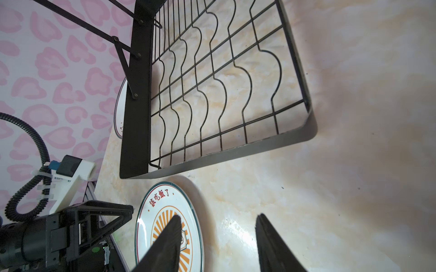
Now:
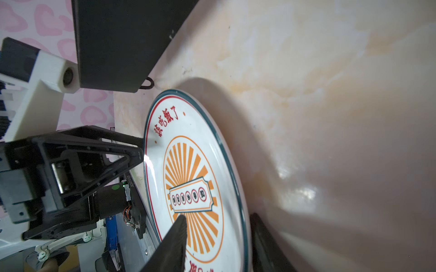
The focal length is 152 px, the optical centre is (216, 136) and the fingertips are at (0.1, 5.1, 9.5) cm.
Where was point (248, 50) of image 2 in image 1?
[225, 184]
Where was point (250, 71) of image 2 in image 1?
[225, 194]
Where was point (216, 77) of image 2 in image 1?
[209, 188]
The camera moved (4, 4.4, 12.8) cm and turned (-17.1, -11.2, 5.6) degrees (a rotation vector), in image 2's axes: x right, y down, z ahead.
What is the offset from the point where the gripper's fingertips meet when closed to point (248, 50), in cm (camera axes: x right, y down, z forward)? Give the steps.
Match in image 1: (225, 184)
Lens distortion: small, but non-square pixels can throw off triangulation
Depth ≈ 9.4 cm
Right of the camera ≈ 2.0 cm
Down from the camera ≈ -5.0 cm
From the fingertips = (right, down, depth) - fingertips = (2.0, -5.0, 9.4) - (0.1, 5.1, 9.5) = (1.9, -10.1, -0.1) cm
Is that point where the fingertips would close? no
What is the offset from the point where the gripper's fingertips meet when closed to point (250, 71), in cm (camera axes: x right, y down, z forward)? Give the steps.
Match in image 1: (225, 194)
Lens distortion: small, but non-square pixels can throw off triangulation
Depth ≈ 9.4 cm
Right of the camera ≈ 2.1 cm
Down from the camera ≈ -3.7 cm
From the fingertips = (right, down, depth) - fingertips = (2.1, -3.7, 9.4) - (0.1, 5.1, 9.5) = (2.0, -8.8, -0.1) cm
Is that point where the fingertips would close? no
